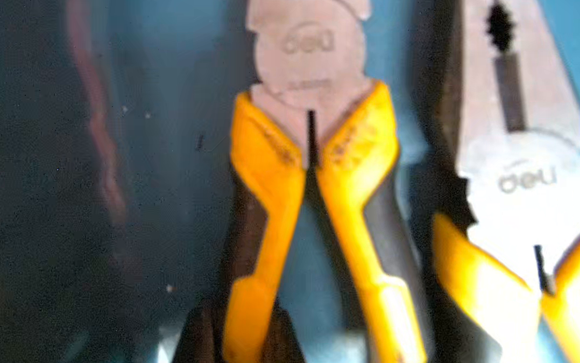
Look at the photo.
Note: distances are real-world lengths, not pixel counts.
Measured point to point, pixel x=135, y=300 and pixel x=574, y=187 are ten centimetres apart.
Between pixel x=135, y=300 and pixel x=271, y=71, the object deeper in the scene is pixel x=135, y=300.
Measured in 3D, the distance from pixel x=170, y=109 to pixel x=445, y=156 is six centimetres.
